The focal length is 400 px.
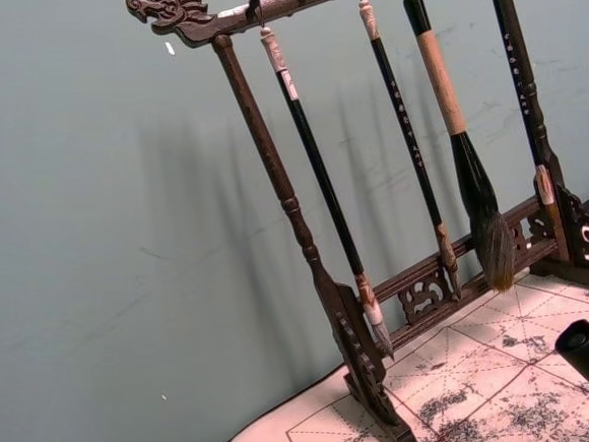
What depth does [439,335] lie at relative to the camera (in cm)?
27.7

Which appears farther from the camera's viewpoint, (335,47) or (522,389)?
(335,47)

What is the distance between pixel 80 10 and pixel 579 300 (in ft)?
1.301

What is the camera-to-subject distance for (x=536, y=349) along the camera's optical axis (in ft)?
0.782

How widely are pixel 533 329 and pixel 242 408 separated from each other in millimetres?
241

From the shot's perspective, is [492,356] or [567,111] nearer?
[492,356]

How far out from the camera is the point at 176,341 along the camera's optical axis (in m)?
0.332

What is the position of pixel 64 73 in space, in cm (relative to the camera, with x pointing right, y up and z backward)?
(-17.0, 10.9, -29.6)

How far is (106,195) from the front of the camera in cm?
31.4

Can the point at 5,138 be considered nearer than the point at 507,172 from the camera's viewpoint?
Yes

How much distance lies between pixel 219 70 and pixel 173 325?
0.214 meters

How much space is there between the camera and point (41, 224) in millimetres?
304

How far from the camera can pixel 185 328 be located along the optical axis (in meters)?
0.334

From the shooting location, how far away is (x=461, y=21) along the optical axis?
372 mm

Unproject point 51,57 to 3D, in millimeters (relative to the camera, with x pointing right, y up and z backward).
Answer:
(-177, 119, -291)

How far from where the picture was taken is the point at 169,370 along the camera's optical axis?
0.332m

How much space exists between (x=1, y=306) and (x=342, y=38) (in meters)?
0.346

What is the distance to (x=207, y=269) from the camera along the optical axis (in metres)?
0.338

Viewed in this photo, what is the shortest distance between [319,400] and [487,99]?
0.318 m

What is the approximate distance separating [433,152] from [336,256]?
13.5 centimetres

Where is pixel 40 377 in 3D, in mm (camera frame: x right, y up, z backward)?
(-199, -123, -309)
